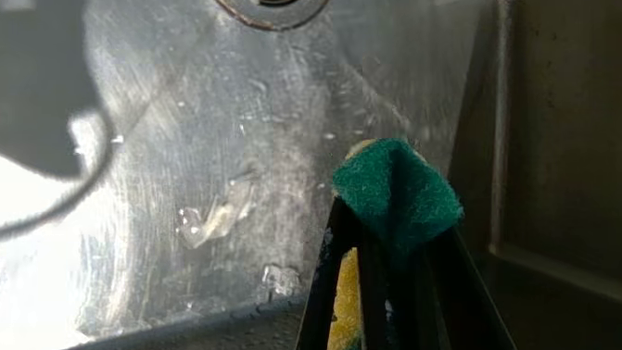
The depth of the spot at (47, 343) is 14.9 in.
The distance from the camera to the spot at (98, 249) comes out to 15.4 in.
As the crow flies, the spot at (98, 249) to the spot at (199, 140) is 3.9 in.
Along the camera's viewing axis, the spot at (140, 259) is 16.0 in out.
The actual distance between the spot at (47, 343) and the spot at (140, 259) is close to 3.0 in.
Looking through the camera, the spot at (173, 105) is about 16.2 in away.
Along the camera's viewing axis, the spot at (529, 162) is 21.3 in out.
